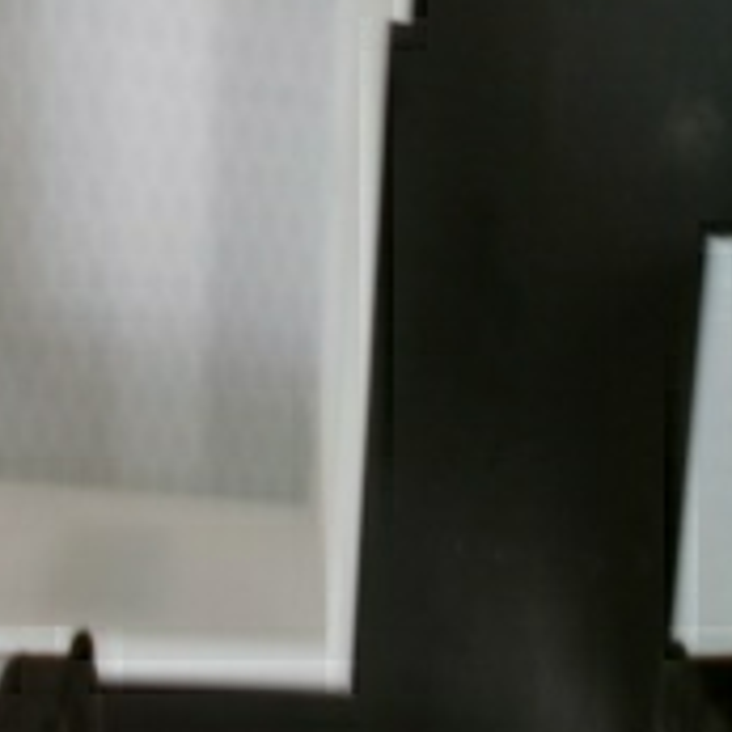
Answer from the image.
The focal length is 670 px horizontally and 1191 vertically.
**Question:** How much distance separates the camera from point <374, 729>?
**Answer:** Roughly 0.19 meters

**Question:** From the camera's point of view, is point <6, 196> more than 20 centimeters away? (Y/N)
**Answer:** N

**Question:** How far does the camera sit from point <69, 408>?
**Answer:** Roughly 0.16 meters

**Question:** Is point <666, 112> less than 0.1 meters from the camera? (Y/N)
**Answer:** N

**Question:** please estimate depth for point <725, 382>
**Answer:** Roughly 0.19 meters

